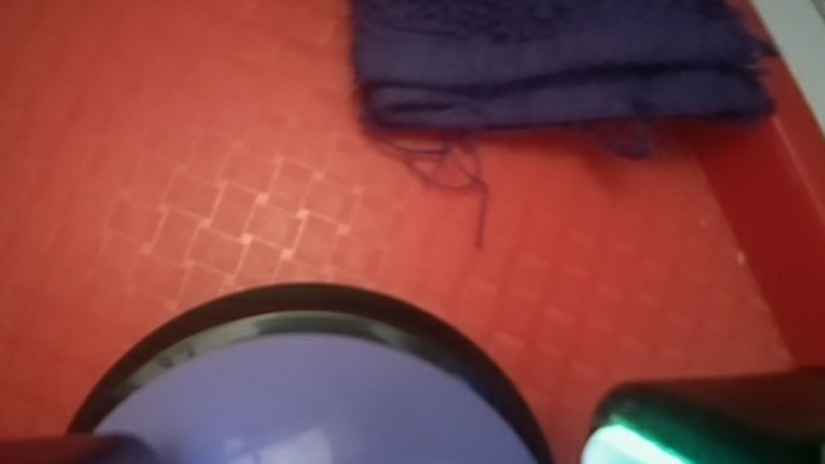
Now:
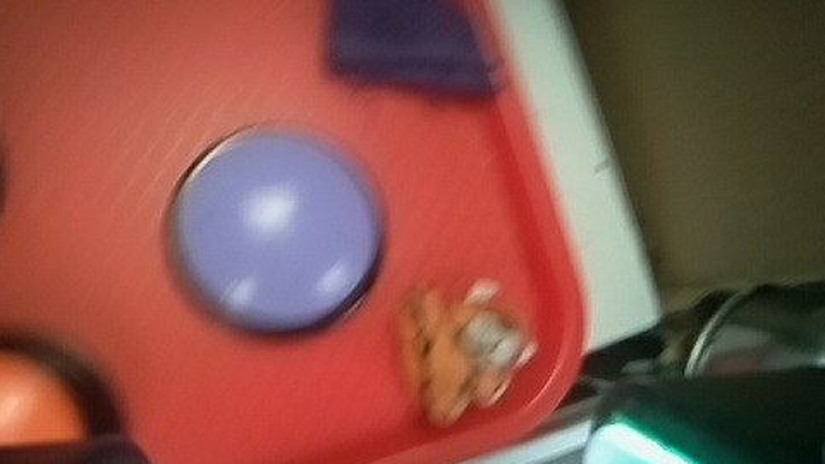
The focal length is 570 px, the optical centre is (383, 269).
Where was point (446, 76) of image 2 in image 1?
[648, 96]
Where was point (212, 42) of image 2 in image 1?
[99, 106]
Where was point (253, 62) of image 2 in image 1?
[197, 135]
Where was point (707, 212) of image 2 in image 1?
out of view
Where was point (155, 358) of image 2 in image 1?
out of view
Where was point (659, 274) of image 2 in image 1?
out of view
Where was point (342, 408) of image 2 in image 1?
out of view
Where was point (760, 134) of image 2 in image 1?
out of view
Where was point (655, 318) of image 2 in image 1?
out of view
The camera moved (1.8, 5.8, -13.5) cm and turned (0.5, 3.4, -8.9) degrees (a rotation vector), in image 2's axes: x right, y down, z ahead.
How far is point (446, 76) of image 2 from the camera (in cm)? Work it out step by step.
In image 1: (648, 96)
Lens distortion: small
Without the rotation = (648, 96) rotated by (-0.5, -3.4, 8.9) degrees = (630, 145)
Shift in x = 630 - 446 = 184 px
Pixels from centre = 630 - 383 = 247 px
Depth = (focal length · move right - pixels from centre · move ahead) / shift = (570 · 1.8 - 247 · (-13.5)) / 184 = (1026 - (-3334.5)) / 184 = 4360.5 / 184 = 23.7 cm
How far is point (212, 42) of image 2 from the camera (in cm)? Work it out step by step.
In image 1: (99, 106)
Lens distortion: small
Without the rotation = (99, 106) rotated by (-0.5, -3.4, 8.9) degrees = (86, 61)
Shift in x = 86 - 212 = -126 px
Pixels from centre = 86 - 383 = -297 px
Depth = (focal length · move right - pixels from centre · move ahead) / shift = (570 · 1.8 - (-297) · (-13.5)) / (-126) = (1026 - 4009.5) / (-126) = -2983.5 / (-126) = 23.7 cm
